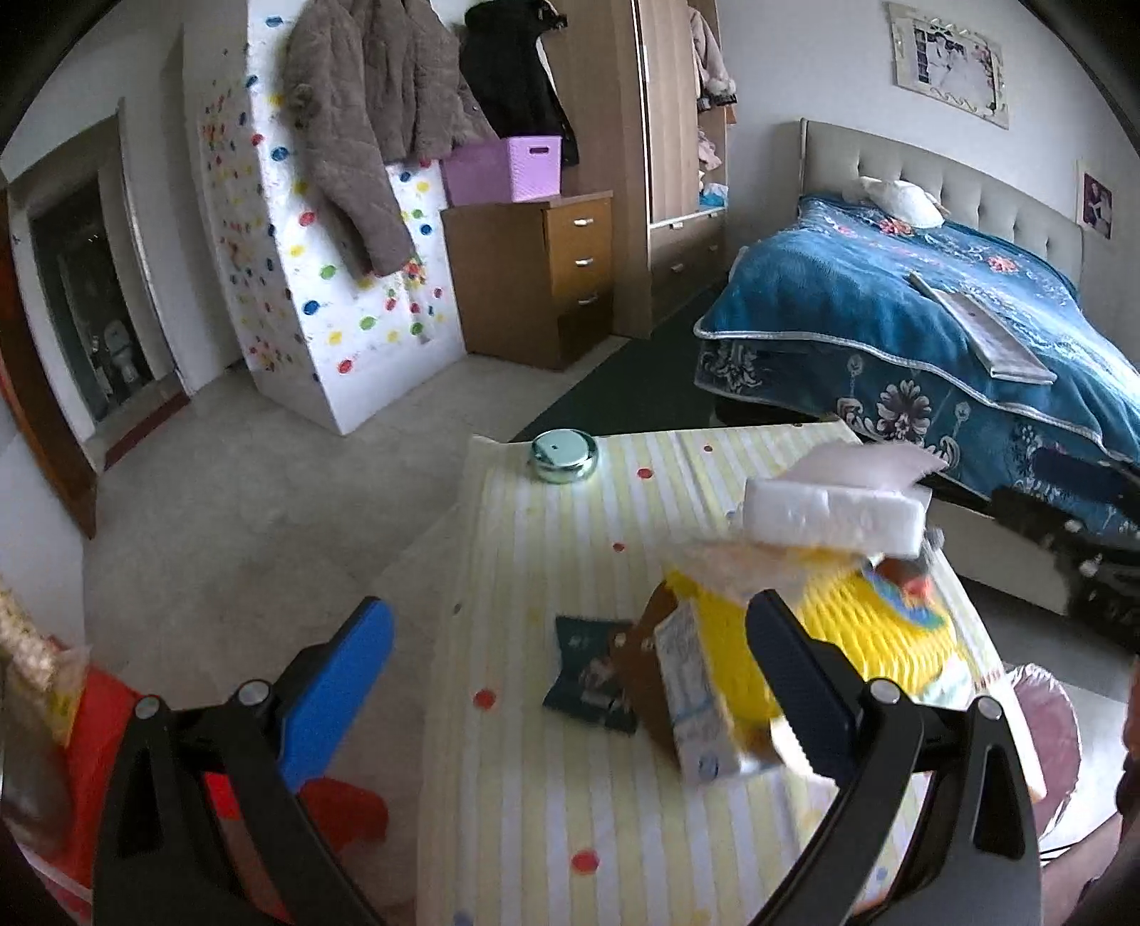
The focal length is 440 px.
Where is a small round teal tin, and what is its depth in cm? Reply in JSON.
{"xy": [563, 454], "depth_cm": 42.5}
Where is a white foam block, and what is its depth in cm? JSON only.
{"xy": [785, 512], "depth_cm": 20.0}
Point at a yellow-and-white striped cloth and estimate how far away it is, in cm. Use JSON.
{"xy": [532, 796], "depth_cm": 21.5}
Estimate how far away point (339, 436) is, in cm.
134.0
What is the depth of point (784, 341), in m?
0.51
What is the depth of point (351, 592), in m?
0.87
